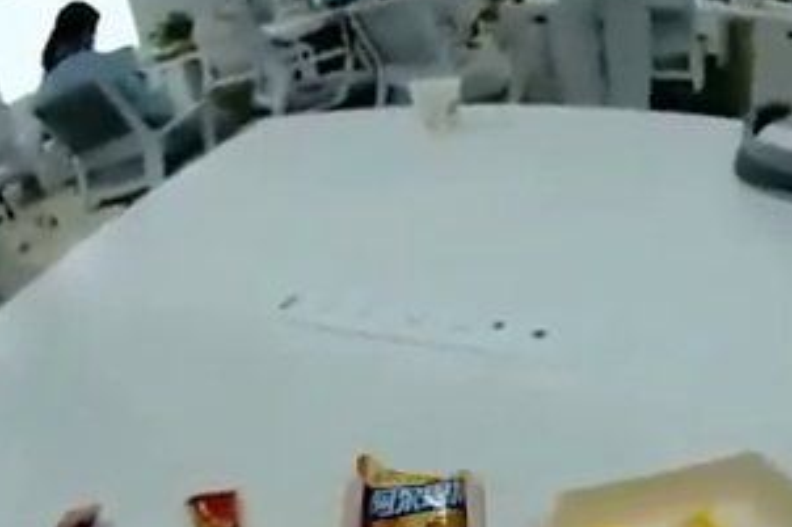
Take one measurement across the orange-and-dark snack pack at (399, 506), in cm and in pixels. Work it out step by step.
Actual size ≈ 2.4 cm
Opposite edges: (364, 505), (466, 508)
Apparent size = sqrt((466 - 364)^2 + (508 - 505)^2) = 102 px
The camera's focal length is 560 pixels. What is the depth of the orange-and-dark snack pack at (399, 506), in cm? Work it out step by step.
Distance = focal length * actual size / apparent size = 560 * 2.4 / 102 = 13.2 cm
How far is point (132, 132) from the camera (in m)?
1.73
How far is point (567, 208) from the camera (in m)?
0.56
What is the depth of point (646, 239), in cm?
49.2
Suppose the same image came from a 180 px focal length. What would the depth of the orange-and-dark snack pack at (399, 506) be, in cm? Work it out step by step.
Distance = focal length * actual size / apparent size = 180 * 2.4 / 102 = 4.2 cm
